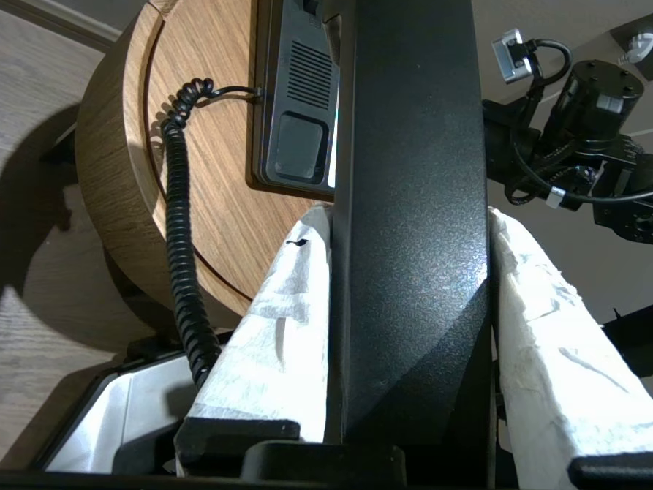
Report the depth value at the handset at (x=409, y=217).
10.3 cm.

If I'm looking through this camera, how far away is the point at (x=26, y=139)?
83.0 cm.

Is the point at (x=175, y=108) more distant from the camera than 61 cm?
No.

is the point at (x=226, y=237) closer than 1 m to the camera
Yes.

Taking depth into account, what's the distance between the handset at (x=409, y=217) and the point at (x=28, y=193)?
90.2 cm.

